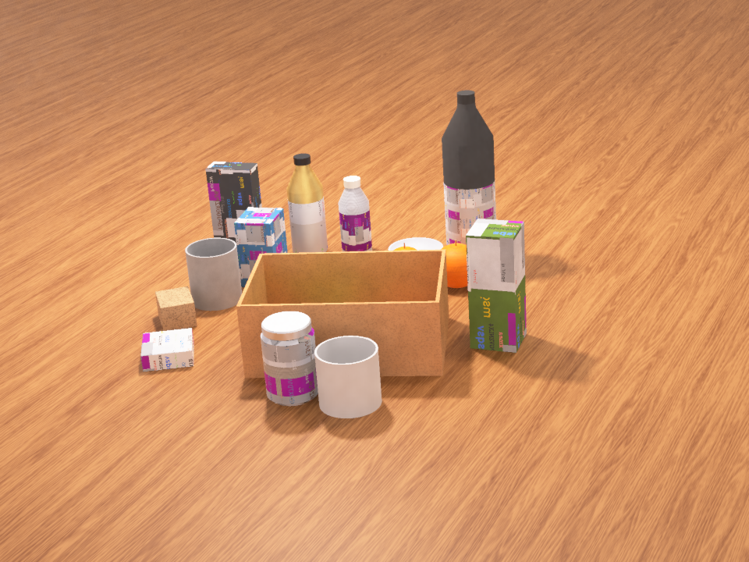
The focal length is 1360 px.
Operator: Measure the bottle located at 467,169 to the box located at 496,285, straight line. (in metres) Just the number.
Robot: 0.31
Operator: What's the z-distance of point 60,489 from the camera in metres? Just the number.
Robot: 1.80
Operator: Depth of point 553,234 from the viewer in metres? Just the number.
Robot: 2.50
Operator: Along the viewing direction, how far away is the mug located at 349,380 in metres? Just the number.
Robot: 1.90
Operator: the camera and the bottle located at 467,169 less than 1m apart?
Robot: no
